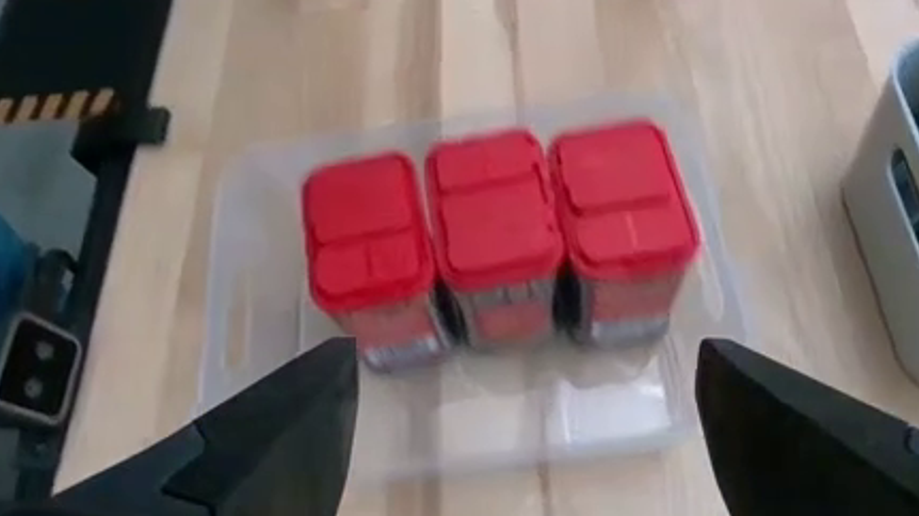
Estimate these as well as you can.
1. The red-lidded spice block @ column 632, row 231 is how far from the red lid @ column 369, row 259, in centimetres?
Approx. 9.7 cm.
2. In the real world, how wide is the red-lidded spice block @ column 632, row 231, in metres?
Approx. 0.048 m.
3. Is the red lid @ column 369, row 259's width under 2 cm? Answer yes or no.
No.
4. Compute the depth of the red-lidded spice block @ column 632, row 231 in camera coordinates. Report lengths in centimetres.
Approx. 25.1 cm.
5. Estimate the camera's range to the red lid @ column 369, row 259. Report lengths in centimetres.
Approx. 25.9 cm.
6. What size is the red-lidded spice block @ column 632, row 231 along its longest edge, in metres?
Approx. 0.093 m.
